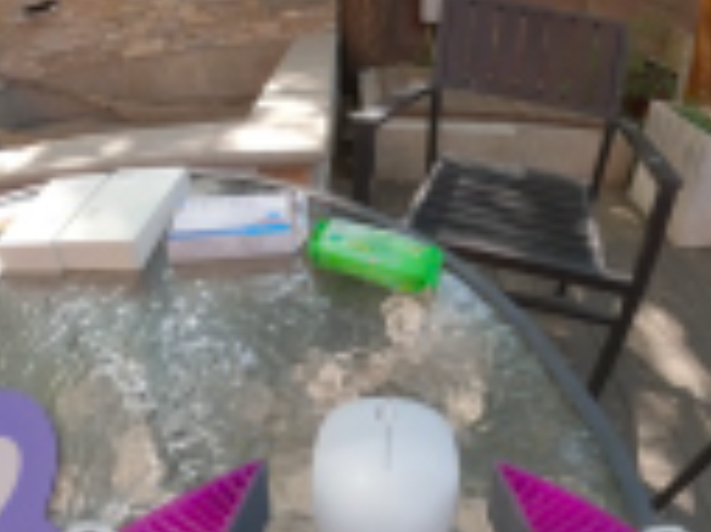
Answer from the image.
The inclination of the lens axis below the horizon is 36°.
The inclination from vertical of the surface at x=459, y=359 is 90°.
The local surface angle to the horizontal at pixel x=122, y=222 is 2°.
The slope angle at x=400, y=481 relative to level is 7°.
